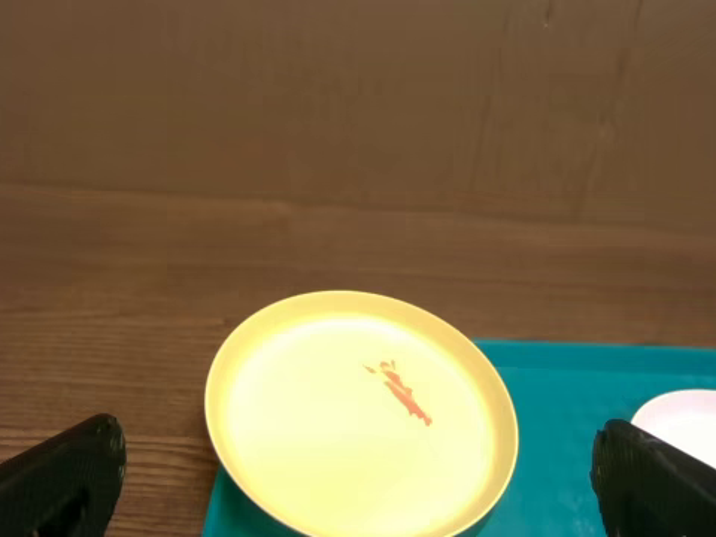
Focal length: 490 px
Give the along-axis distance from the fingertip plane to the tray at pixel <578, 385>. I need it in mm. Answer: 214 millimetres
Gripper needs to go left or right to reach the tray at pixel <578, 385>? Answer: right
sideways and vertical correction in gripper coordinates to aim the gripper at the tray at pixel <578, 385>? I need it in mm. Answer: right by 162 millimetres, then down by 163 millimetres
